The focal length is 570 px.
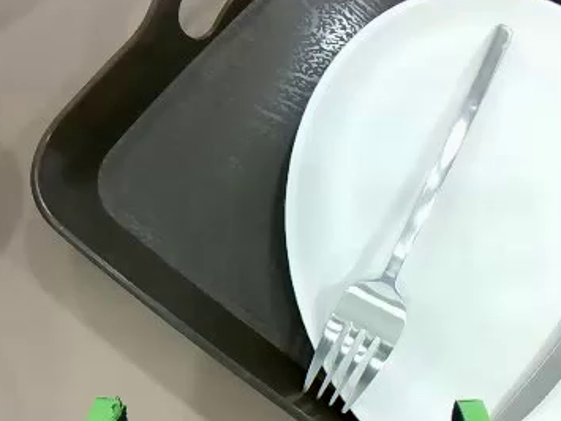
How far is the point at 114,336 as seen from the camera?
229 mm

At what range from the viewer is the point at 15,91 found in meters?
0.243

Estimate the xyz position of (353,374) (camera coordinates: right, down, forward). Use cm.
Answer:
(2.9, 6.6, 22.3)

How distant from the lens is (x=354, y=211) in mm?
251

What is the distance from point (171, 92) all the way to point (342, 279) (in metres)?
0.112

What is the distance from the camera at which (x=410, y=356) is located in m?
0.243

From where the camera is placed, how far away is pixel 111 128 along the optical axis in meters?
0.245

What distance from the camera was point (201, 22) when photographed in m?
0.263

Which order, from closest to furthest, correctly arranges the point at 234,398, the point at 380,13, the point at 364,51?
the point at 234,398 → the point at 364,51 → the point at 380,13

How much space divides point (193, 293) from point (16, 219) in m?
0.085

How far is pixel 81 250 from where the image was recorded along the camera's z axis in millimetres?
228

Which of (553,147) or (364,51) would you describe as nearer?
(364,51)

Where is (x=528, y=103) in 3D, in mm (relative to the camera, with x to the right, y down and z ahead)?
(130, -58, 281)

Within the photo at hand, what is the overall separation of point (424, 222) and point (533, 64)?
0.377ft

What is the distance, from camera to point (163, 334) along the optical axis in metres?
0.233

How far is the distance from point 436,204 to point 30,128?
190 millimetres

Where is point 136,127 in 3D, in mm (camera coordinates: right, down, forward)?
(-64, -37, 248)

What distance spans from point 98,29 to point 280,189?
115 mm

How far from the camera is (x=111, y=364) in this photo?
227 millimetres

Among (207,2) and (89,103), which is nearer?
(89,103)

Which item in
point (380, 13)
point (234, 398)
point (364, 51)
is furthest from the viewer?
point (380, 13)

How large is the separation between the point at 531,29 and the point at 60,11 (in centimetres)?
24.6
